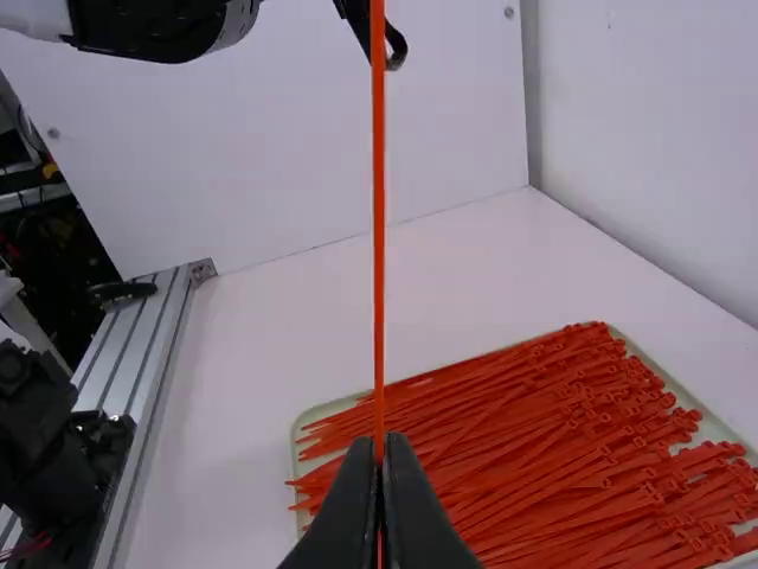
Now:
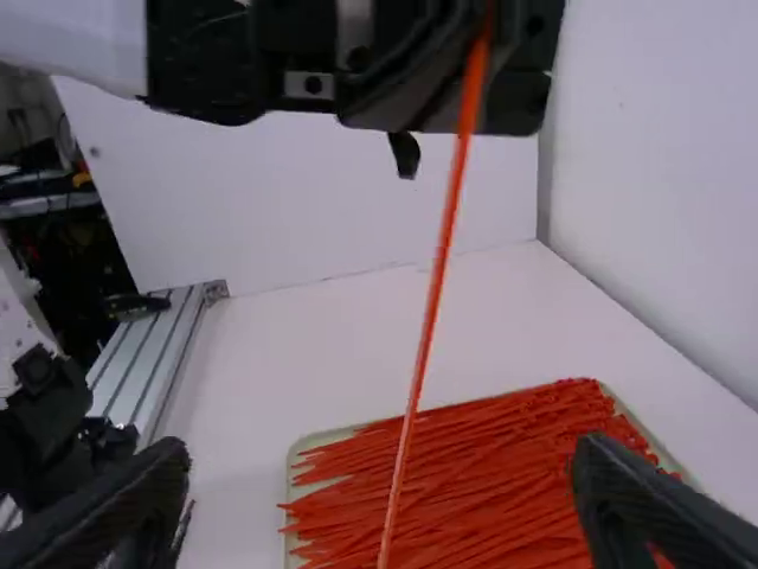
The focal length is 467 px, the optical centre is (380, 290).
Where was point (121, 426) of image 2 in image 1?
[116, 417]
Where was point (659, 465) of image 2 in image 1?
[676, 404]
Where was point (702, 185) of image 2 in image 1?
[704, 105]
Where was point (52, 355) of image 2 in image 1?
[24, 350]
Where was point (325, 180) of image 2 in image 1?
[302, 143]
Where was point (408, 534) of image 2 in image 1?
hidden
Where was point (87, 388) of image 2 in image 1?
[70, 381]
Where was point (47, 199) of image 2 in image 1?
[19, 194]
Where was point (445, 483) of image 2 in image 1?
[456, 443]
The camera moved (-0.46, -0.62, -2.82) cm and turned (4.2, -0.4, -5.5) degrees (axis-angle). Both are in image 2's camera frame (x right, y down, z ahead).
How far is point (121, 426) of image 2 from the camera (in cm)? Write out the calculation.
In image 1: (116, 417)
Lens distortion: small
Without the rotation = (116, 417) rotated by (-4.2, 0.4, 5.5) degrees = (102, 427)
Parallax in x = 102 - 121 = -19 px
Pixels from centre = 102 - 380 = -278 px
Depth = (focal length · move right - pixels from centre · move ahead) / parallax = (467 · (-0.46) - (-278) · (-2.82)) / (-19) = (-214.82 - 783.96) / (-19) = -998.78 / (-19) = 52.6 cm
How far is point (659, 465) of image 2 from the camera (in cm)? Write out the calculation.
In image 1: (676, 404)
Lens distortion: small
Without the rotation = (676, 404) rotated by (-4.2, 0.4, 5.5) degrees = (673, 471)
Parallax in x = 673 - 659 = 14 px
Pixels from centre = 673 - 380 = 293 px
Depth = (focal length · move right - pixels from centre · move ahead) / parallax = (467 · (-0.46) - 293 · (-2.82)) / 14 = (-214.82 - (-826.26)) / 14 = 611.44 / 14 = 43.7 cm
